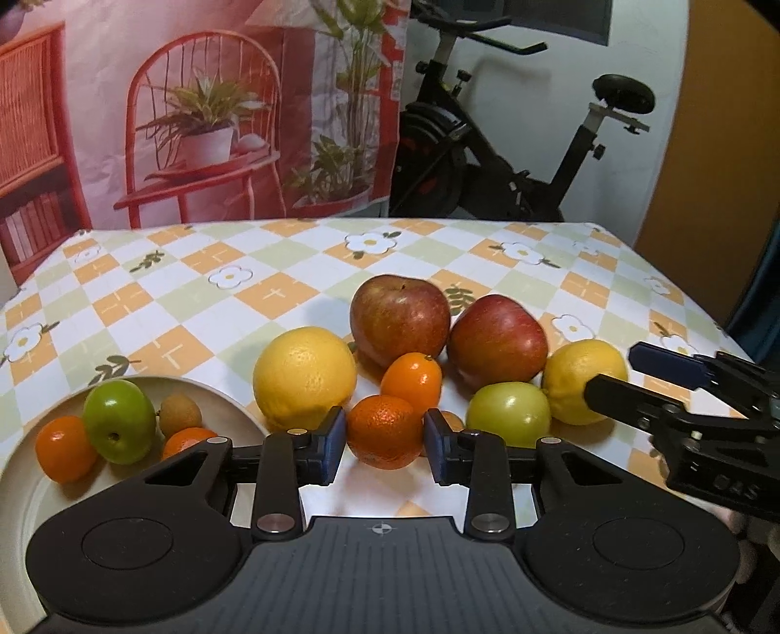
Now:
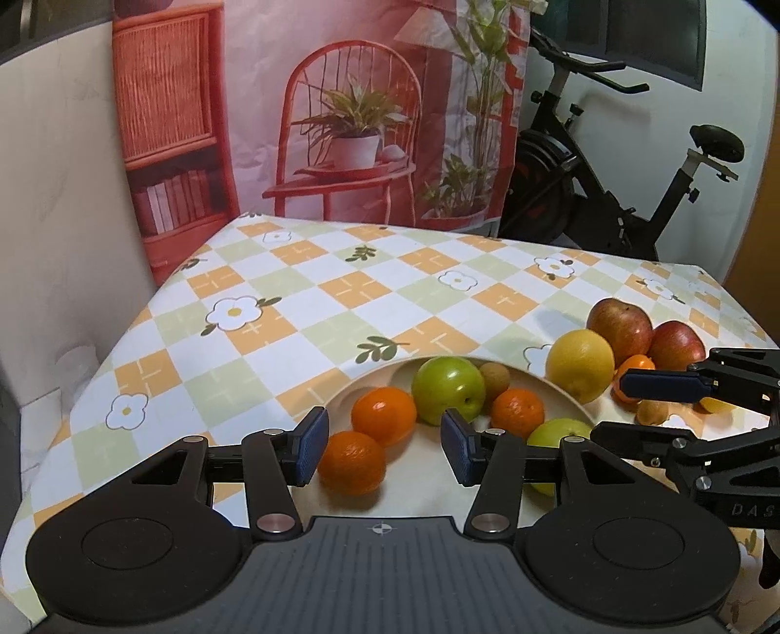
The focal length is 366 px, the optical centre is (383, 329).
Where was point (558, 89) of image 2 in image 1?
[445, 57]
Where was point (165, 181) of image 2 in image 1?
[19, 209]
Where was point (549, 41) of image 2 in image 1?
[435, 9]
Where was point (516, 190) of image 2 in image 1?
[404, 166]
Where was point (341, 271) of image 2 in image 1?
[119, 284]
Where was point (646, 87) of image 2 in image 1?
[544, 46]
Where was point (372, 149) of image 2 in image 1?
[225, 142]
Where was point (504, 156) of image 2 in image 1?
[385, 132]
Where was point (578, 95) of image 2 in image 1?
[472, 63]
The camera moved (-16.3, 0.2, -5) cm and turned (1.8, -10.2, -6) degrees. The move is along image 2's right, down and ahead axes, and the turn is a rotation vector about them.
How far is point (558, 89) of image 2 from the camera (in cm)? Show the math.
Match in image 1: (445, 57)
Lens distortion: too large to triangulate
Depth by eye ~ 102.5 cm
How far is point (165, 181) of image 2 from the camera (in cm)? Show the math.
Match in image 1: (19, 209)
Lens distortion: too large to triangulate
Depth by eye ~ 56.2 cm
